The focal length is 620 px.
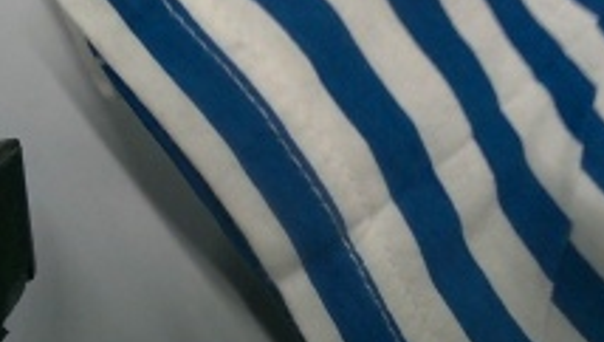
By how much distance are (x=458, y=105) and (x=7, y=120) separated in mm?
97

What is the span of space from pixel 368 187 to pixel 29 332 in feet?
0.251

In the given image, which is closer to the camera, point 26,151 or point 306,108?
point 306,108

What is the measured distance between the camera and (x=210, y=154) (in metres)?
0.092

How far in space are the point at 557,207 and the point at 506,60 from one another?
0.091 ft

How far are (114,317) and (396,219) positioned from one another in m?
0.062

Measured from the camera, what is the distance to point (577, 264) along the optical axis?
0.111m

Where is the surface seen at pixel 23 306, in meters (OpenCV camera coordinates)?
(-0.057, 0.028, 0.125)

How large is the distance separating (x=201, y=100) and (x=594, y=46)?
76 millimetres

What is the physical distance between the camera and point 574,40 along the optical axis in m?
0.117

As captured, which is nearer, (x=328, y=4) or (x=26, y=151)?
(x=328, y=4)

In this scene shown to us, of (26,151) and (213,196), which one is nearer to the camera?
(213,196)

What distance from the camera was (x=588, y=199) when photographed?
0.112m

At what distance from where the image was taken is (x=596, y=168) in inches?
4.44

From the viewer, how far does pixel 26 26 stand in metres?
0.138

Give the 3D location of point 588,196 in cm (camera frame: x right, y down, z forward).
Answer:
(5.1, 0.4, 11.2)

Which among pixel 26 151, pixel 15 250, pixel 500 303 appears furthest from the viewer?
pixel 26 151

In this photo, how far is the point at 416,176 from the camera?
0.103m

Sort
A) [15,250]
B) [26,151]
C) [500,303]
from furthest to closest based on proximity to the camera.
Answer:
[26,151] → [500,303] → [15,250]

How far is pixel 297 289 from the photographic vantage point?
101 mm

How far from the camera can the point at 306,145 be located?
9.6 cm

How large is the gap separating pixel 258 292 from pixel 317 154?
0.134 feet

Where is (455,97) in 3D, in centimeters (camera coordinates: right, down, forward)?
(2.6, -1.3, 10.5)
